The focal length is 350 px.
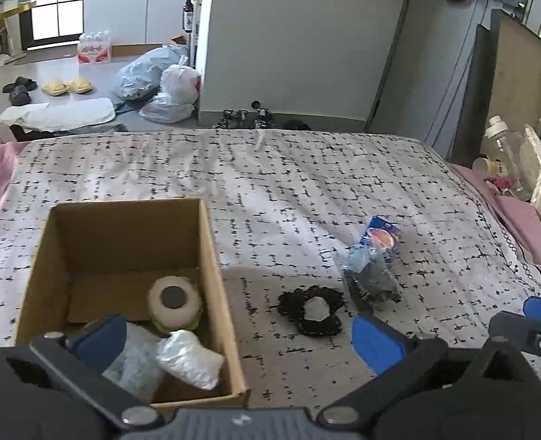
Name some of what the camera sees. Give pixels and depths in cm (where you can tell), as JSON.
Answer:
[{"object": "open cardboard box", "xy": [211, 249], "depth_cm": 27.6}, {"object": "blue printed packet", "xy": [381, 239]}, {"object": "bed", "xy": [291, 183], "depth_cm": 55.0}]

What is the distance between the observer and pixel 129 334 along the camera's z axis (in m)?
0.234

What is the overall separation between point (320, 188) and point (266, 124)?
998 mm

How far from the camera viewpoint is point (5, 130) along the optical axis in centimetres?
85.6

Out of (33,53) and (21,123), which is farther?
(33,53)

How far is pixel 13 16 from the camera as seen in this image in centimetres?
192.6

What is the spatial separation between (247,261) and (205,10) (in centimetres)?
133.1

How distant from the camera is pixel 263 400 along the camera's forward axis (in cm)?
27.9

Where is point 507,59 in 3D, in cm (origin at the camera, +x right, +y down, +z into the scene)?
(64.3, -43.2, 68.5)

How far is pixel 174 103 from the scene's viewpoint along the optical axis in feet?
4.865

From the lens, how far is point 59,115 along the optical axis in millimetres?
1420

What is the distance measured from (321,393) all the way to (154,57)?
1.643 metres

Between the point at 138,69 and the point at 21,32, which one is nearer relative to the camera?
the point at 138,69

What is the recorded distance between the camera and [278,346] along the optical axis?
0.322m

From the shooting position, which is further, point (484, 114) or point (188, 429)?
point (484, 114)

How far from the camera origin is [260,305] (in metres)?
0.361

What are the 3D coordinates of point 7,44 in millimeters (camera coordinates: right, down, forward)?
(-2199, -1556, 2012)

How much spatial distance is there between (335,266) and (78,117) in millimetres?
1514
